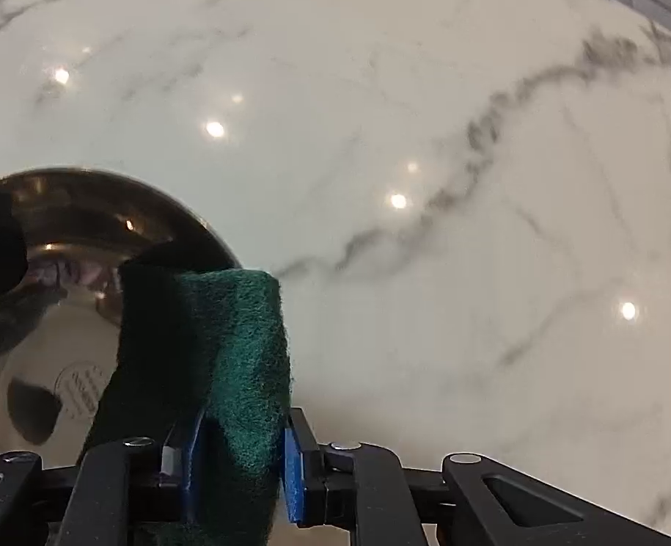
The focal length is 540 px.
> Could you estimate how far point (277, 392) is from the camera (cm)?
13.6 cm
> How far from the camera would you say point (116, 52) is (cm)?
28.6 cm
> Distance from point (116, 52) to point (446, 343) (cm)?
24.2 cm
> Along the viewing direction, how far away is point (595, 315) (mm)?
259 mm
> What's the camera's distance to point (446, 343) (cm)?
24.2 cm
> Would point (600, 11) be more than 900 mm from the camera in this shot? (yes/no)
no
